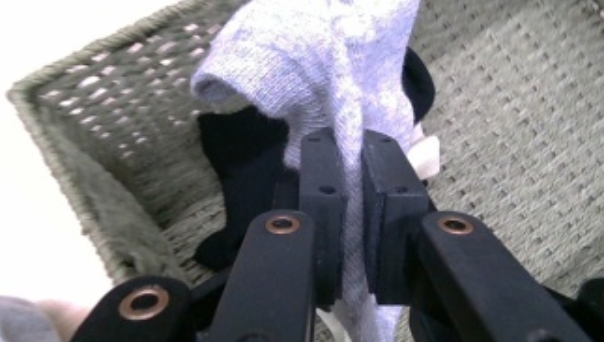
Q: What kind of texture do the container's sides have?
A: Woven, basket-like
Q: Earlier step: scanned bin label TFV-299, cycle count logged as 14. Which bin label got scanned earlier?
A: The scanned bin label was TFV-299.
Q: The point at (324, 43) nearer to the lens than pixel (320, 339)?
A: yep
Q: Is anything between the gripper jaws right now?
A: Yes, a piece of pale fabric is between the jaws.
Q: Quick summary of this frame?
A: A black two-jaw gripper is holding a pale knitted fabric item over a woven basket with dark fabric items inside.
